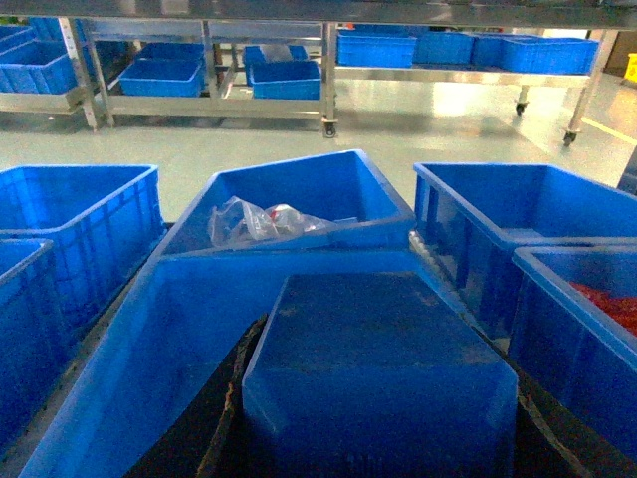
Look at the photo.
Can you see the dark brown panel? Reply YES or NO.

NO

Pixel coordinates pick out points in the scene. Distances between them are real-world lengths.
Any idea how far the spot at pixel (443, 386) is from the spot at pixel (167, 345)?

46.4 cm

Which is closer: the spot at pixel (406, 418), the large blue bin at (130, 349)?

the spot at pixel (406, 418)

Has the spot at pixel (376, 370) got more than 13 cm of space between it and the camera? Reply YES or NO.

NO

